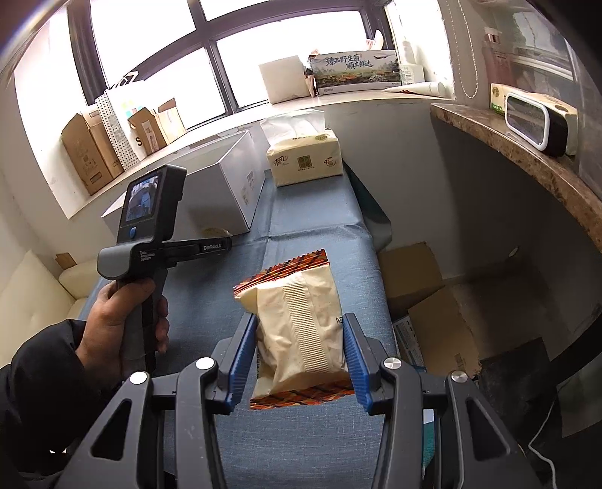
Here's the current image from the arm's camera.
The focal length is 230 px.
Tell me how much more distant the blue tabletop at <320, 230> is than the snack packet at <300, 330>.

20.7 cm

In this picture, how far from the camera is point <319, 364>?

9.6 cm

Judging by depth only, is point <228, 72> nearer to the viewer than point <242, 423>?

No

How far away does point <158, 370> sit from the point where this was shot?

21.0 cm

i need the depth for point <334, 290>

12.2 cm

